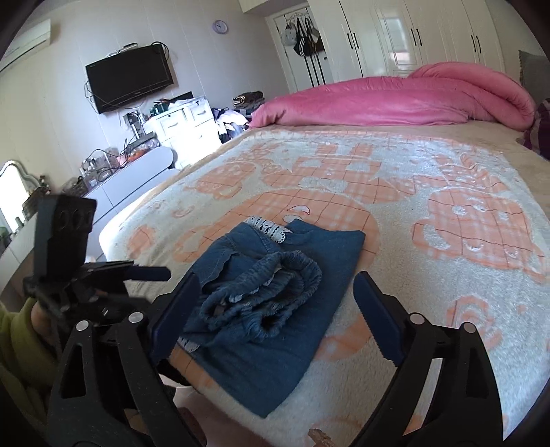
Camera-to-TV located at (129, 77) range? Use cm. 117.6 cm.
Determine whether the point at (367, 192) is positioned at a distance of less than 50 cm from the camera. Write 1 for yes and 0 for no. 1
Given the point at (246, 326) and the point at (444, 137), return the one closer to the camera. The point at (246, 326).
